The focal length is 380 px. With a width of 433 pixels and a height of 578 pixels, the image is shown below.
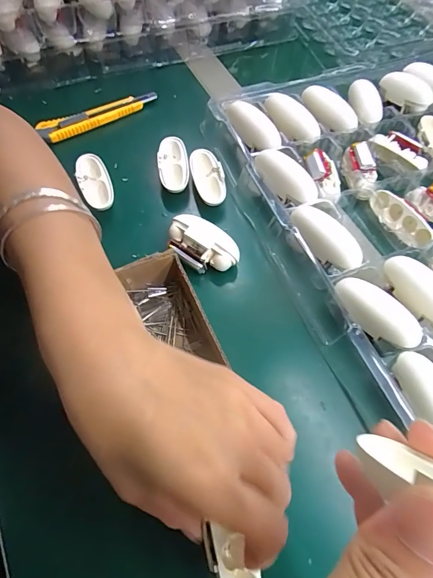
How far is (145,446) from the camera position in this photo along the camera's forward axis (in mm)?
162

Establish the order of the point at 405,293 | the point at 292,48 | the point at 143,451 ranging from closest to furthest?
the point at 143,451, the point at 405,293, the point at 292,48

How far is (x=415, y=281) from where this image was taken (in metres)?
0.28

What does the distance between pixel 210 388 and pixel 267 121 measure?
0.27 metres

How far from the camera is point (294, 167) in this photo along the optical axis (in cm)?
32.9

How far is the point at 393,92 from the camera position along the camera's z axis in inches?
15.79

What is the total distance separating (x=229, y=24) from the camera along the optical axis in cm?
49.6

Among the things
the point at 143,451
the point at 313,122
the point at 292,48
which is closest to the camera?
the point at 143,451

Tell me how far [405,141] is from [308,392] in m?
0.27

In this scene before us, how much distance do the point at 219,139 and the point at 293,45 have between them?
0.22 metres

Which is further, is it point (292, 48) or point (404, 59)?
point (292, 48)

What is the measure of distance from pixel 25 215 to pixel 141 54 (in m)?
0.36

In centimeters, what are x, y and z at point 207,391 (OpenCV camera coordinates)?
(-0.4, 4.9, 18.0)

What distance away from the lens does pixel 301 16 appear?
49.5 centimetres

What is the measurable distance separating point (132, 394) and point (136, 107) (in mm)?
352

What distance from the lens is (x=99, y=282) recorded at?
7.98 inches

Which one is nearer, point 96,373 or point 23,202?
point 96,373

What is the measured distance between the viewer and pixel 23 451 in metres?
0.26

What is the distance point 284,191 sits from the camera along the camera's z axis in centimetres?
33.2

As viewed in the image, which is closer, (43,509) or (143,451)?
(143,451)

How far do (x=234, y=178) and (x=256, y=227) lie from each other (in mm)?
58

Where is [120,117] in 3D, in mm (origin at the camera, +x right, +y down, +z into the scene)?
(-104, -186, 411)

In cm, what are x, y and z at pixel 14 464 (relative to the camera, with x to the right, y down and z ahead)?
(-13.7, 11.9, 25.6)
